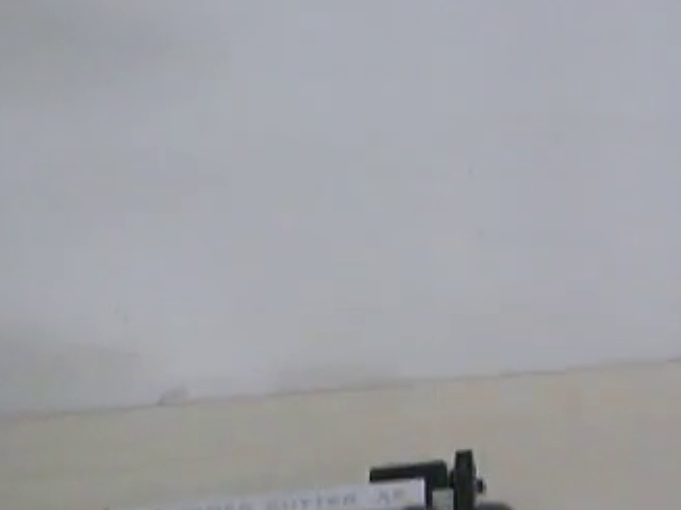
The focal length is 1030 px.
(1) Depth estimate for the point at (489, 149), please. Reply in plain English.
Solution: The point at (489, 149) lies at roughly 0.565 metres from the camera.
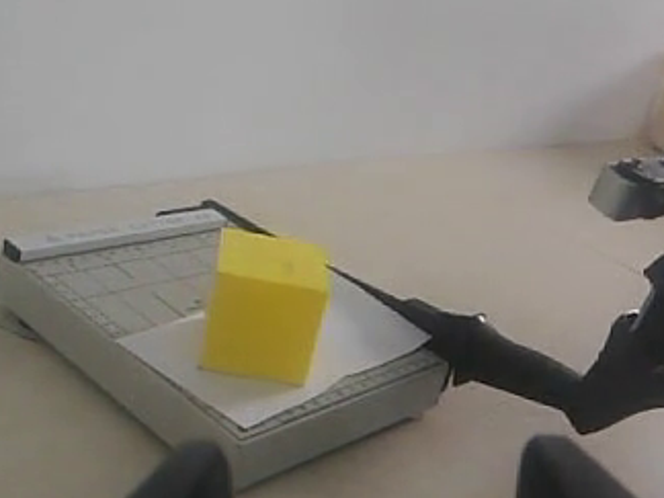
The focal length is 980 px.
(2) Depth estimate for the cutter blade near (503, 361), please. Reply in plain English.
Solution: The cutter blade near (503, 361) lies at roughly 0.586 metres from the camera.
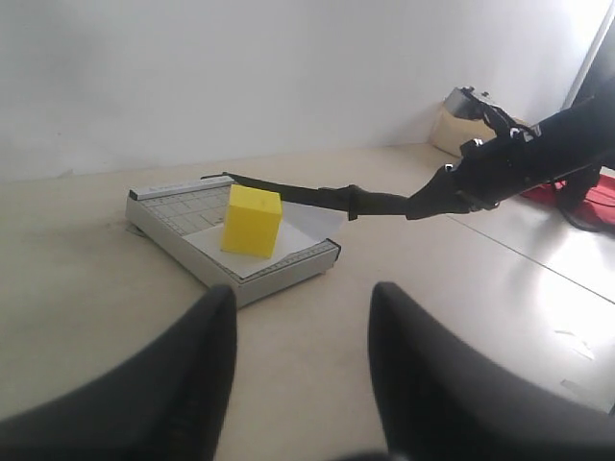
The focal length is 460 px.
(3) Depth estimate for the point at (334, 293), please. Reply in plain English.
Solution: The point at (334, 293) lies at roughly 0.584 metres from the camera.
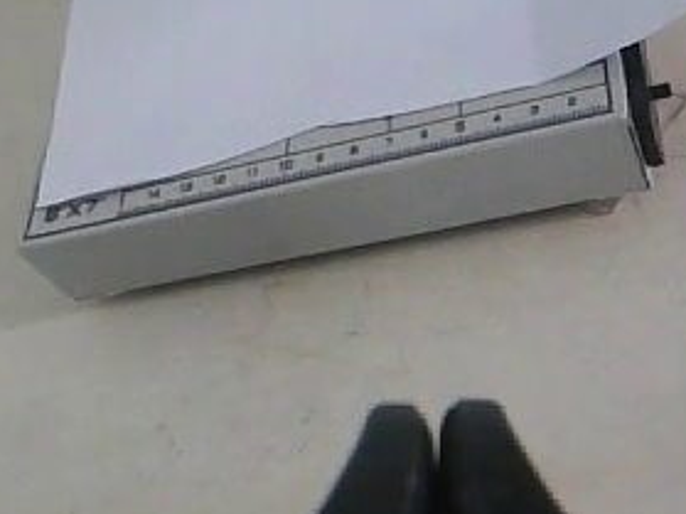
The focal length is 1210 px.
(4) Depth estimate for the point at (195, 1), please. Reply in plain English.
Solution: The point at (195, 1) lies at roughly 0.387 metres from the camera.
